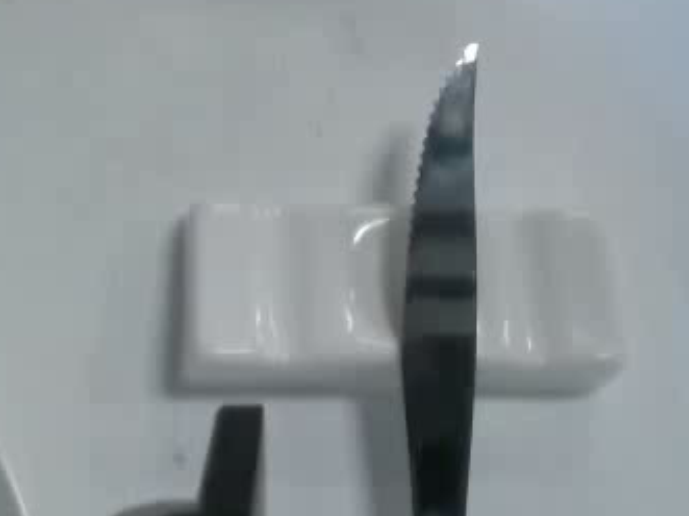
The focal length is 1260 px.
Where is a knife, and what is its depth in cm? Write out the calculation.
Pixel: (438, 356)
Endpoints: (402, 338), (475, 338)
Span in pixels = 475 - 402 = 73 px
Real span ≈ 1.8 cm
Distance from the camera = focal length * real span / span in pixels = 1260 * 1.8 / 73 = 31.1 cm
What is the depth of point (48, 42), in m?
0.330
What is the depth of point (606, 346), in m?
0.309
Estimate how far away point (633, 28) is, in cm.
35.9
